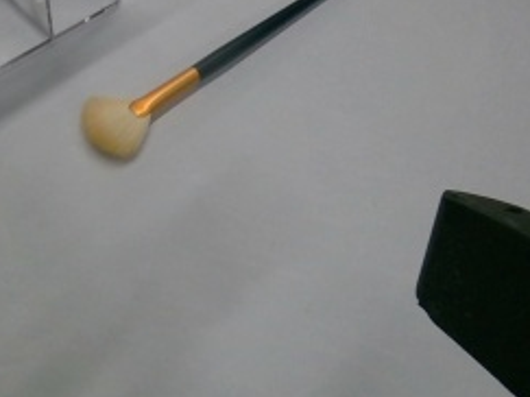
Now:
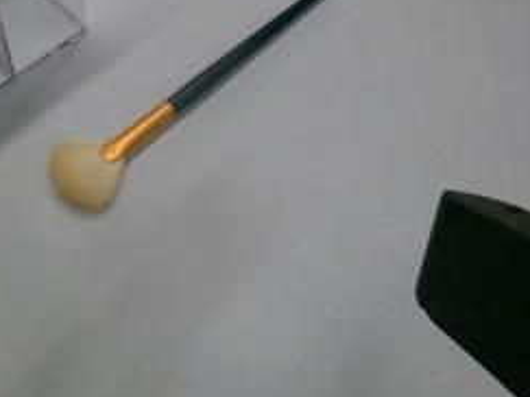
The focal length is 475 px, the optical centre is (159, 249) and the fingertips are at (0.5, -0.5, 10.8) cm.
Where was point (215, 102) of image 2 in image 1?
[237, 72]
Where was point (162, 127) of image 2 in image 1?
[187, 90]
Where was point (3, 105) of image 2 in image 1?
[40, 63]
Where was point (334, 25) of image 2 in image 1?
[352, 11]
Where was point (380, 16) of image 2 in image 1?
[395, 6]
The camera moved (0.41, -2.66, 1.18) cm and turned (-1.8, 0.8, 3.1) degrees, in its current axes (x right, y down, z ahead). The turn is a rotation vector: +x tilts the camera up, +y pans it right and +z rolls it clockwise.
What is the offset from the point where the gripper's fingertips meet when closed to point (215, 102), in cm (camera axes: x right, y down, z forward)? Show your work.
Match in image 1: (237, 72)
Lens distortion: small
Corrected for the turn = (237, 72) rotated by (1.8, -0.8, -3.1) degrees = (221, 51)
Disparity in y = 51 − 102 = -51 px
Pixels from centre = 51 − 249 = -198 px
Depth = (focal length × move down − pixels from centre × move ahead) ÷ disparity = (475 × (-2.66) − (-198) × 1.18) ÷ (-51) = (-1263.5 − (-233.64)) ÷ (-51) = -1029.86 ÷ (-51) = 20.2 cm
Right of the camera = (x − centre x) × depth ÷ focal length = (215 − 159) × 20.2 ÷ 475 = 2.4 cm
Down from the camera = (y − centre y) × depth ÷ focal length = (102 − 249) × 20.2 ÷ 475 = -6.3 cm
From the fingertips = (right, down, depth) − fingertips = (2.4, -6.3, 20.2) − (0.5, -0.5, 10.8) = (1.9, -5.8, 9.4) cm
Between the fingers? no
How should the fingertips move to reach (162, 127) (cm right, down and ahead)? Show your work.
Match in image 1: (187, 90)
Lens distortion: small
Corrected for the turn = (187, 90) rotated by (1.8, -0.8, -3.1) degrees = (171, 72)
Disparity in y = 72 − 127 = -55 px
Pixels from centre = 72 − 249 = -177 px
Depth = (focal length × move down − pixels from centre × move ahead) ÷ disparity = (475 × (-2.66) − (-177) × 1.18) ÷ (-55) = (-1263.5 − (-208.86)) ÷ (-55) = -1054.64 ÷ (-55) = 19.2 cm
Right of the camera = (x − centre x) × depth ÷ focal length = (162 − 159) × 19.2 ÷ 475 = 0.1 cm
Down from the camera = (y − centre y) × depth ÷ focal length = (127 − 249) × 19.2 ÷ 475 = -4.9 cm
From the fingertips = (right, down, depth) − fingertips = (0.1, -4.9, 19.2) − (0.5, -0.5, 10.8) = (-0.4, -4.4, 8.4) cm
Between the fingers? no
